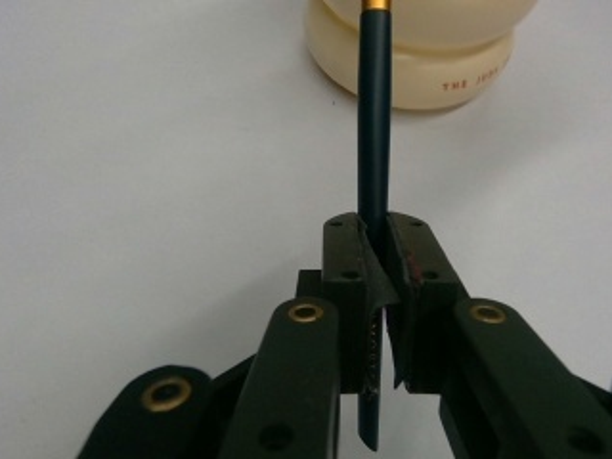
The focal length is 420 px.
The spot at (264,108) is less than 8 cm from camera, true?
No
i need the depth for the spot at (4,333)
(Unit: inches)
5.3 in
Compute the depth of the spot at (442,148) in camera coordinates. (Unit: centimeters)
18.4 cm
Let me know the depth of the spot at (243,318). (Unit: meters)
0.139 m
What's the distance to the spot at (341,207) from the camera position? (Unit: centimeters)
16.5 cm
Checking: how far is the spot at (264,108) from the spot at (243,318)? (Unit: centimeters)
10.1 cm
